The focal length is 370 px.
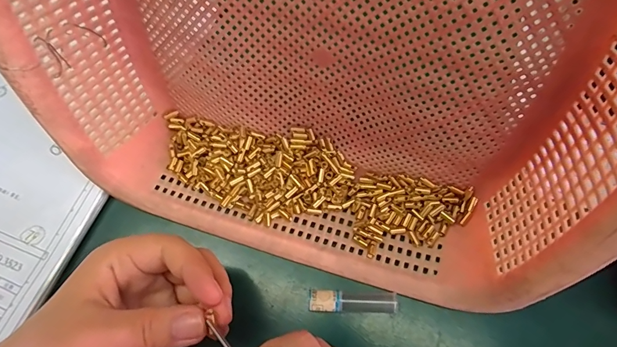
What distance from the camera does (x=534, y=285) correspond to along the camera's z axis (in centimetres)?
18.4

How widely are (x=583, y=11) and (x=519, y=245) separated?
0.115 meters

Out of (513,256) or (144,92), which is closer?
(513,256)

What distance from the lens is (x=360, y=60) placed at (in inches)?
8.13

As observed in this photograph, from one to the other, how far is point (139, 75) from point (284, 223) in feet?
0.464

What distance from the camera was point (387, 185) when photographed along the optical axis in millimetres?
260

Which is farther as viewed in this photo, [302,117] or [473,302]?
[302,117]

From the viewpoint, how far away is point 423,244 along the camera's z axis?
24.5 centimetres

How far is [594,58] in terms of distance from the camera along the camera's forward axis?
158 millimetres

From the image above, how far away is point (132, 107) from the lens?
259 mm

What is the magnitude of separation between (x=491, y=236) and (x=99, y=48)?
10.24 inches

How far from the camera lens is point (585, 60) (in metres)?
0.161

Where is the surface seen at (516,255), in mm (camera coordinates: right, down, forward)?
(111, 44, 199)

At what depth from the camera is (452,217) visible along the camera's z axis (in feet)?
0.798

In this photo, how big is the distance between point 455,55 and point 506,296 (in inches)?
5.15

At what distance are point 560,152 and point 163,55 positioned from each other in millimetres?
235

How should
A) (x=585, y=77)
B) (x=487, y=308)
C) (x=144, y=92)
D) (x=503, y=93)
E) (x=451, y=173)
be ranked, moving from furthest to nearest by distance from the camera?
(x=144, y=92) → (x=451, y=173) → (x=487, y=308) → (x=503, y=93) → (x=585, y=77)

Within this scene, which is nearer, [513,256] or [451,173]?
[513,256]

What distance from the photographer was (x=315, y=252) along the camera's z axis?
9.66 inches

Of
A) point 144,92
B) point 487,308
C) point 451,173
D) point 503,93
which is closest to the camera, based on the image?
point 503,93

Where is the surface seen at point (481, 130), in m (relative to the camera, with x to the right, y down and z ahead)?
(0.095, -0.024, 0.206)

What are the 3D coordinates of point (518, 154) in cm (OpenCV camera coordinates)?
(11.8, -1.1, 20.9)

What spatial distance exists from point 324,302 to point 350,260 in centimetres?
3.1
